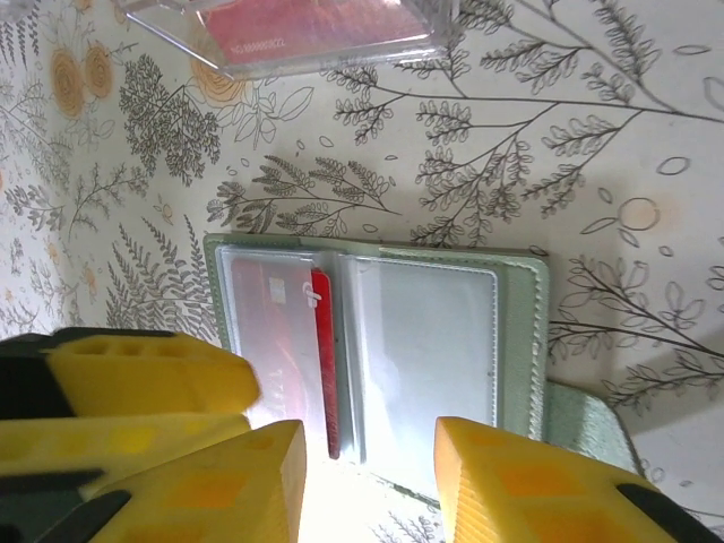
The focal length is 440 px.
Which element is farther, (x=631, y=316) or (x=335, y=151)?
(x=335, y=151)

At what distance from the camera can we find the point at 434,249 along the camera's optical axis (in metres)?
0.15

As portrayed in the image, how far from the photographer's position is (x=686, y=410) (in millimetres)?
120

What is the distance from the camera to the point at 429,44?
13.7 cm

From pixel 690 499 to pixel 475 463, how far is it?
0.10 metres

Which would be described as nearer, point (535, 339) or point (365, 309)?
point (535, 339)

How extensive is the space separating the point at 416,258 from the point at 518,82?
6.2cm

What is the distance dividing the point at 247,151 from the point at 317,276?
0.222ft

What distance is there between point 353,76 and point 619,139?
8.8 cm

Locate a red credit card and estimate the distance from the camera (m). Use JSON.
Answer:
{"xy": [326, 362], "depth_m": 0.180}

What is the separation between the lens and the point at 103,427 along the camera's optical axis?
10.5 cm

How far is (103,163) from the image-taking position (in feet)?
0.88

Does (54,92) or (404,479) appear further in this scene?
(54,92)

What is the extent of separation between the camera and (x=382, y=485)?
197mm

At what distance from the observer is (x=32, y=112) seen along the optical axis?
30.7 cm

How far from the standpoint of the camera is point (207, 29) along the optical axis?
187mm

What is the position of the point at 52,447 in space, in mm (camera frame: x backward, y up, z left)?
(-98, -40, 70)

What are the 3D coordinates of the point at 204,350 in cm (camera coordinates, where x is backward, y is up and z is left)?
(-15.2, -2.7, 5.6)
